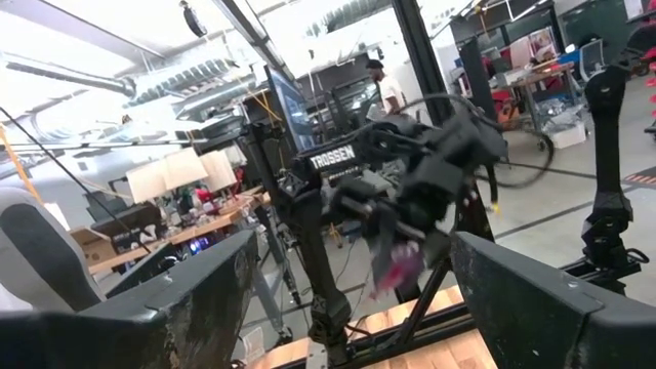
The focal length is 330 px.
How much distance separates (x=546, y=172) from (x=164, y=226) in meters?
3.675

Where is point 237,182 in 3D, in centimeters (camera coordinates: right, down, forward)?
(-68.2, -3.8, 241.8)

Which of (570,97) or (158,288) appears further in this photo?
(570,97)

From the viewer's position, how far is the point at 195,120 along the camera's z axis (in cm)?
514.7

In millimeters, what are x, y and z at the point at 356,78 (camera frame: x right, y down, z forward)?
(382, -1669, 5048)

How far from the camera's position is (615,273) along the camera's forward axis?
65.9 centimetres

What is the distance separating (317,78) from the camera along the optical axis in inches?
197.89

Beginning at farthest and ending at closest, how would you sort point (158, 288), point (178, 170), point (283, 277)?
1. point (283, 277)
2. point (178, 170)
3. point (158, 288)

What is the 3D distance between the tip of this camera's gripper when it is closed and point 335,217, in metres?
0.300

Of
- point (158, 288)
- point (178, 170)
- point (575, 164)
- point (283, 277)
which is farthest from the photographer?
point (575, 164)

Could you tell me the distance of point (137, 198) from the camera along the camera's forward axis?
201.0 cm

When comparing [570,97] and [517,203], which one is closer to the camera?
[517,203]

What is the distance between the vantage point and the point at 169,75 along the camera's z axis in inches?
173.07

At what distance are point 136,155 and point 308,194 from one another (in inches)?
204.50

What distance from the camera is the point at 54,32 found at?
3289 mm

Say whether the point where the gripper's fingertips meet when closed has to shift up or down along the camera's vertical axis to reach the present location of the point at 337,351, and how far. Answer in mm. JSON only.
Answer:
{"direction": "down", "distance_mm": 331}

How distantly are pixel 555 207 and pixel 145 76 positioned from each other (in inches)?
193.04

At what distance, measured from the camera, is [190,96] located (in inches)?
200.08

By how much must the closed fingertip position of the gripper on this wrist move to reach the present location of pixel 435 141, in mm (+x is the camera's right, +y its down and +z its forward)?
(119, -77, 303)

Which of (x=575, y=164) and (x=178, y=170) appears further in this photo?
(x=575, y=164)

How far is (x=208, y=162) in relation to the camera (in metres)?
2.121

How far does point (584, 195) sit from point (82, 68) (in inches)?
213.75

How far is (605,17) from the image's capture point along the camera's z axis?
450.1cm

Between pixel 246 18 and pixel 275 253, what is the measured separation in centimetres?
187.7

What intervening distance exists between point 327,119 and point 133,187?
338.7cm

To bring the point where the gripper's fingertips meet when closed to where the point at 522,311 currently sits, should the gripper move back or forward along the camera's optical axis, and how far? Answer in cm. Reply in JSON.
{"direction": "back", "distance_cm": 3.4}

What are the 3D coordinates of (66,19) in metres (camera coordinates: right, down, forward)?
(-2.572, -1.633, 3.191)
